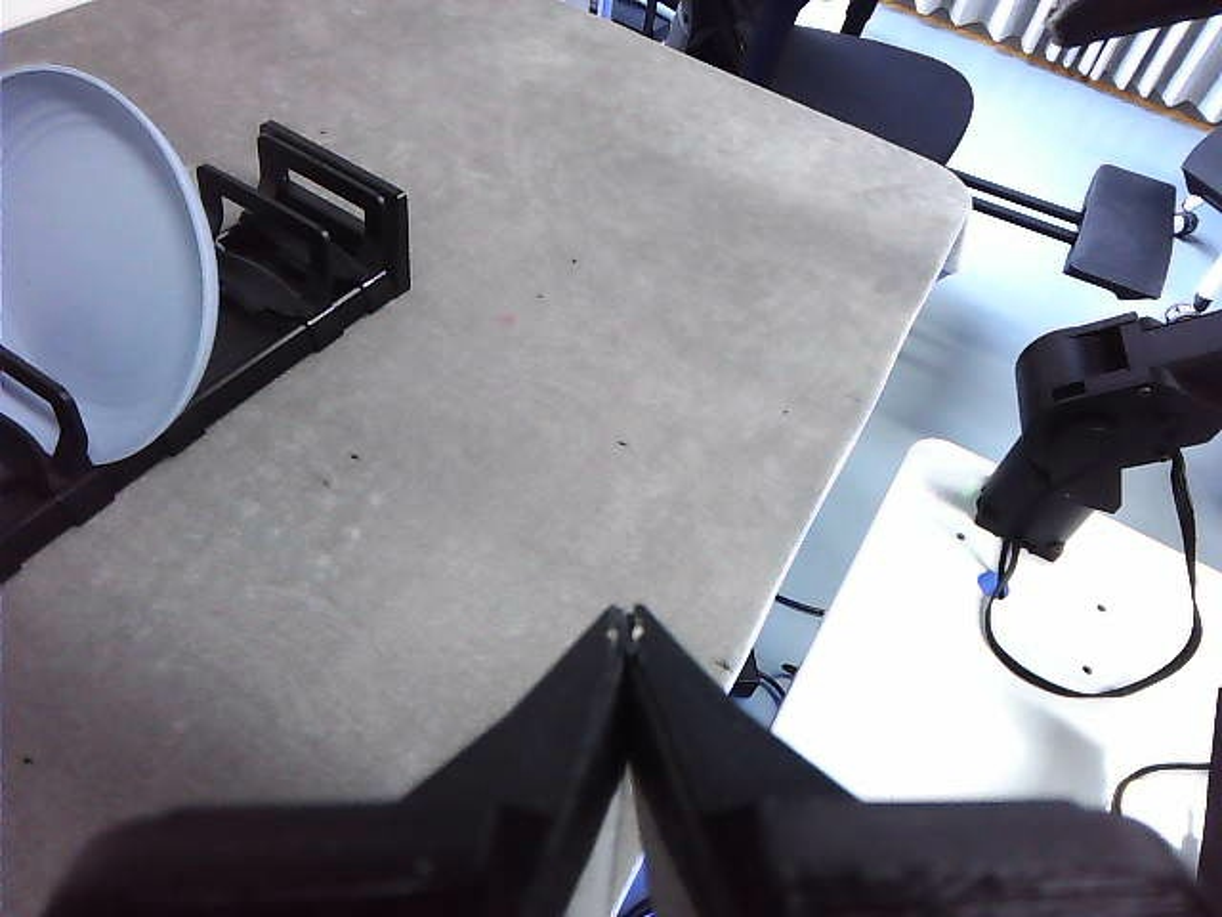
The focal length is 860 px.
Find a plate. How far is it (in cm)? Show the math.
Location: (107, 256)
Opposite edges: (108, 86), (108, 461)
Size in the image = 461 - 86 = 375 px
True size: about 18.5 cm
Depth = focal length * true size / size in the image = 860 * 18.5 / 375 = 42.4 cm
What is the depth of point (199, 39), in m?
0.775
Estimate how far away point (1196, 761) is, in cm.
48.0
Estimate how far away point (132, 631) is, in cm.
42.7
